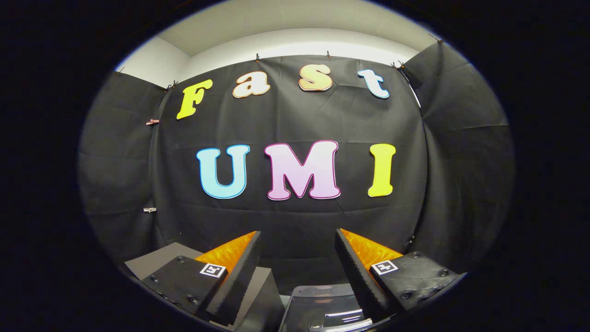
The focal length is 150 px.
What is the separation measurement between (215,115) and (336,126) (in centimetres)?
69.7

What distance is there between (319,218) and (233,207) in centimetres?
45.4

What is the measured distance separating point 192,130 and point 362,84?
3.656 ft

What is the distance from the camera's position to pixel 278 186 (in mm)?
709

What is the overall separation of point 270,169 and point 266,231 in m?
0.380

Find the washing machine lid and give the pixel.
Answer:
[322,309]

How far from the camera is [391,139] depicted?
69.8 cm

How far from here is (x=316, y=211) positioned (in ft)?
2.301

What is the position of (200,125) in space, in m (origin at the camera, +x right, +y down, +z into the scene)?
(-0.611, -0.308, 0.727)

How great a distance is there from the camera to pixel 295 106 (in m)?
0.720

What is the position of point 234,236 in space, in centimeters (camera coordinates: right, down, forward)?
(-37.5, 44.8, 71.3)

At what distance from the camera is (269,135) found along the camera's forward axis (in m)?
0.720

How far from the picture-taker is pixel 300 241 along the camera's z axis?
2.301 feet

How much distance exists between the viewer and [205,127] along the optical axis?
0.728m

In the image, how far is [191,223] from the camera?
72.2cm
